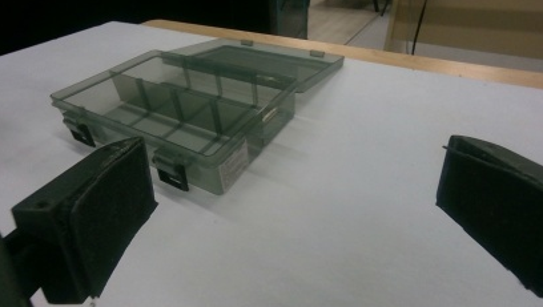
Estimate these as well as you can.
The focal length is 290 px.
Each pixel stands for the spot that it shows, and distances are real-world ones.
How much distance lies between point (439, 116) and point (417, 146), point to point? No need to be exact. Write numbers in words.
Answer: fifty-nine millimetres
For my depth test, please say which of point (442, 219) and point (439, 116) is the farther object.
Answer: point (439, 116)
What's the camera's distance to point (514, 41)? No need to be exact. Write numbers in words.
Answer: one thousand one hundred twenty-six millimetres
